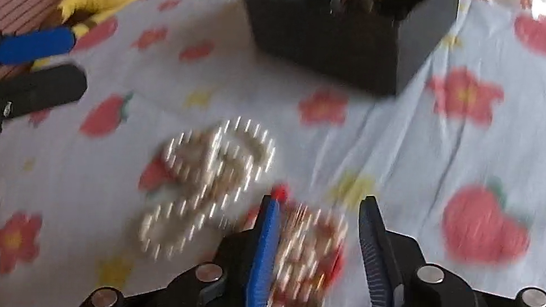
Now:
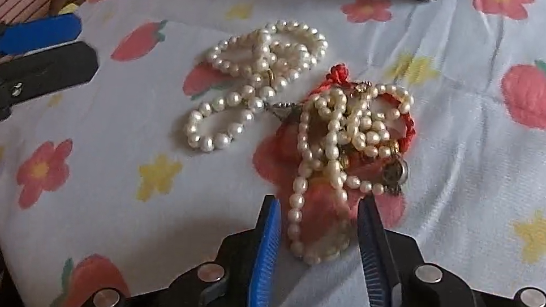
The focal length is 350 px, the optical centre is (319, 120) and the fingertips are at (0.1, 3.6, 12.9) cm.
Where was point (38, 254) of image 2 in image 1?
out of view
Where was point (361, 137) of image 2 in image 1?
[288, 270]
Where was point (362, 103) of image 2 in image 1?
[296, 230]
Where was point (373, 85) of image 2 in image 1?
[311, 210]
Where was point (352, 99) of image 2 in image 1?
[287, 225]
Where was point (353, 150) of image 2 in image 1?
[277, 287]
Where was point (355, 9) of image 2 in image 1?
[310, 108]
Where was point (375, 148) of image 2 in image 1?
[298, 287]
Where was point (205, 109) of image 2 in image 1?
[155, 215]
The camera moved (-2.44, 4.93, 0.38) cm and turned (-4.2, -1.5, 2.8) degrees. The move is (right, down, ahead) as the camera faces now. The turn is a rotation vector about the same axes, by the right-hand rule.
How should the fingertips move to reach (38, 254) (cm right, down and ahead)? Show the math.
In image 1: out of view, so can't triangulate
Depth ≈ 13.2 cm
Right of the camera ≈ -15.2 cm
Down from the camera ≈ 7.2 cm
Offset = (right, down, depth) − fingertips = (-15.2, 7.2, 13.2) − (0.1, 3.6, 12.9) = (-15.3, 3.6, 0.3) cm
Is that point where the fingertips would close? no
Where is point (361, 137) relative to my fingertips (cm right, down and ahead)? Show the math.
In image 1: (288, 270)
Lens distortion: too large to triangulate
Depth ≈ 14.0 cm
Right of the camera = (x − centre x) × depth ÷ focal length = (361 − 319) × 14.0 ÷ 350 = 1.7 cm
Down from the camera = (y − centre y) × depth ÷ focal length = (137 − 120) × 14.0 ÷ 350 = 0.7 cm
Offset = (right, down, depth) − fingertips = (1.7, 0.7, 14.0) − (0.1, 3.6, 12.9) = (1.6, -2.9, 1.1) cm
Is that point where the fingertips would close? no
